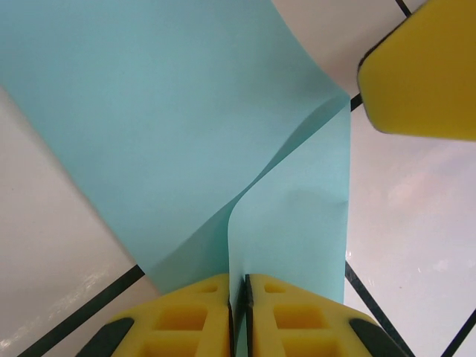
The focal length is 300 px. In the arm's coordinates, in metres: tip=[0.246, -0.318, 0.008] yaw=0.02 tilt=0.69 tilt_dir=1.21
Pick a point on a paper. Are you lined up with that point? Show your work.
Paper: pixel (167, 103)
Spot straight below the gripper: (241, 287)
Offset right in the image ≈ -0.025 m
Offset up in the image ≈ 0.060 m
Image right, in the arm's axes = (cos(yaw), sin(yaw)) = (cos(0.02), sin(0.02)) = (1.000, 0.020)
Image up, in the arm's axes = (-sin(yaw), cos(yaw)) = (-0.020, 1.000)
Move = offset right × image right + offset up × image up = -0.025 × (1.000, 0.020) + 0.060 × (-0.020, 1.000) = (-0.026, 0.059) m
Target = tip + move = (0.246, -0.318) + (-0.026, 0.059) = (0.220, -0.259) m
Distance to move = √((-0.026)² + 0.059²) = 0.064 m
Lined up (within 0.02 m)? 0.064 ≥ 0.02, so no
